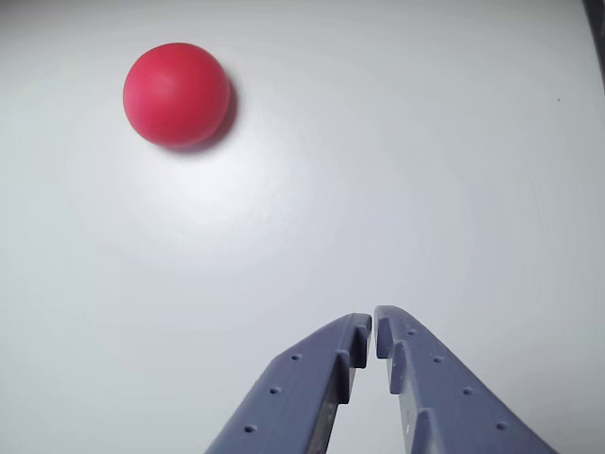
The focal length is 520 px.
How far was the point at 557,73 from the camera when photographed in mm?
318

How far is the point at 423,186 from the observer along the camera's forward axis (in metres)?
0.306

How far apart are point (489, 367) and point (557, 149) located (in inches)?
5.77

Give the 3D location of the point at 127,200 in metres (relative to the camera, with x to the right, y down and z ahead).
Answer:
(-0.133, -0.015, 0.299)

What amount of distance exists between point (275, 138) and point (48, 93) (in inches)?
6.96

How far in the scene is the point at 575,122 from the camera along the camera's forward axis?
31.4cm

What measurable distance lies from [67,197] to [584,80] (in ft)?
1.196

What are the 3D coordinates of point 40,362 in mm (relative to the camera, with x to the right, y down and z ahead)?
(-206, 95, 286)

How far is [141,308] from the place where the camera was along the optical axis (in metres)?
0.292

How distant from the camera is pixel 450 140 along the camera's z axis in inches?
12.17

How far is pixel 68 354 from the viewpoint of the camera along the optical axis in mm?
287

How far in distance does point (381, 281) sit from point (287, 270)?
0.054 metres

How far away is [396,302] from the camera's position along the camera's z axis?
298mm

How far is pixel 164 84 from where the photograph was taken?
244 mm

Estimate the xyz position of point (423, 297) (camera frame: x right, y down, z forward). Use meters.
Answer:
(0.049, 0.043, 0.299)

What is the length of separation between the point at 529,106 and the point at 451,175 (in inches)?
2.98

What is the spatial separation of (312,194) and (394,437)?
0.508 feet

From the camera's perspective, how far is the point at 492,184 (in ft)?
1.008
